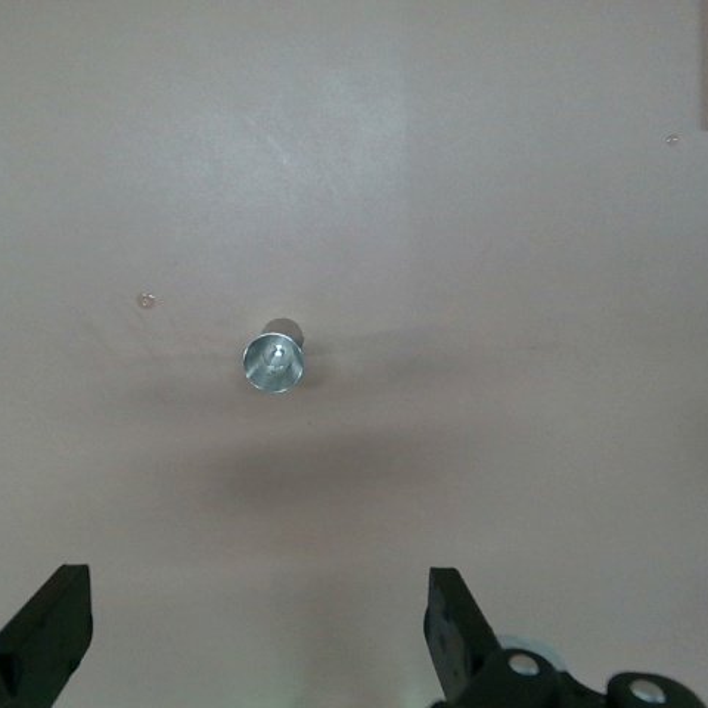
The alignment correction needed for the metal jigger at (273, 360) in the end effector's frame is 1.0 centimeters left and 3.7 centimeters up.
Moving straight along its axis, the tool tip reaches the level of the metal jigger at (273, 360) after 29.1 centimeters.
